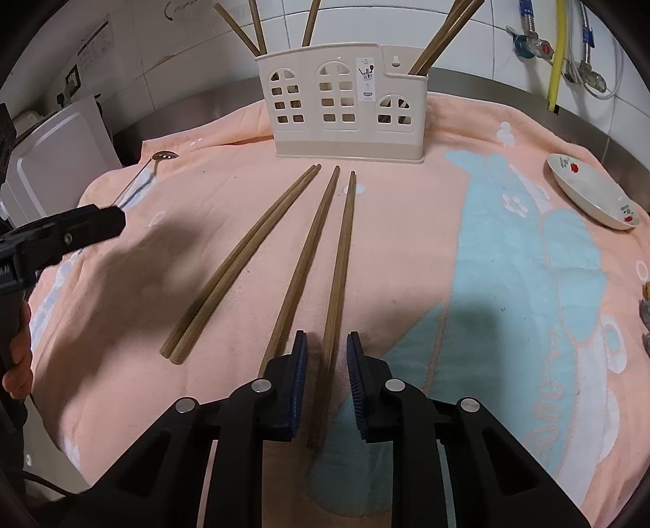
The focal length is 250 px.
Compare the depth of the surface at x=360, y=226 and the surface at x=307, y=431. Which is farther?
The surface at x=360, y=226 is the farther one.
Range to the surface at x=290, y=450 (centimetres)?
9 centimeters from the camera.
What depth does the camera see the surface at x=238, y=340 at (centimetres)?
It's roughly 14 centimeters from the lens.
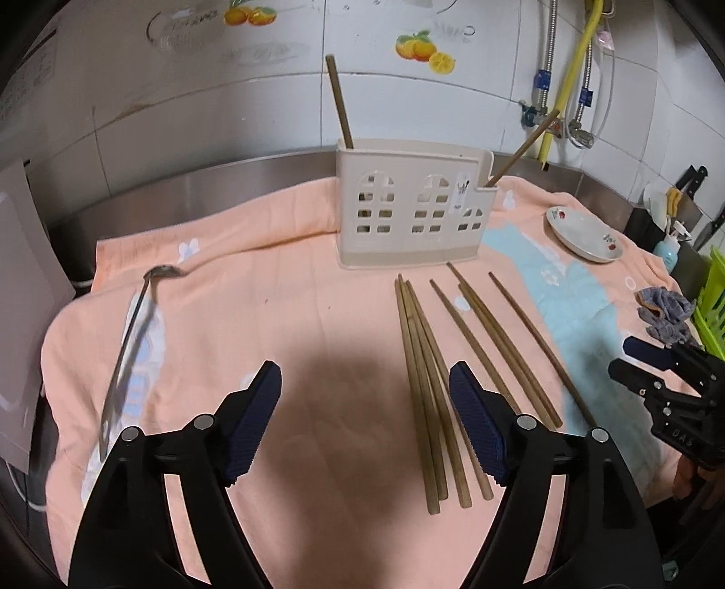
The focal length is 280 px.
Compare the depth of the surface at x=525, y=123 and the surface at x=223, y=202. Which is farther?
The surface at x=525, y=123 is the farther one.
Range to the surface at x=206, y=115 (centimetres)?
26 centimeters from the camera.
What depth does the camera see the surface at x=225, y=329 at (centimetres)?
It's roughly 25 centimeters from the lens.
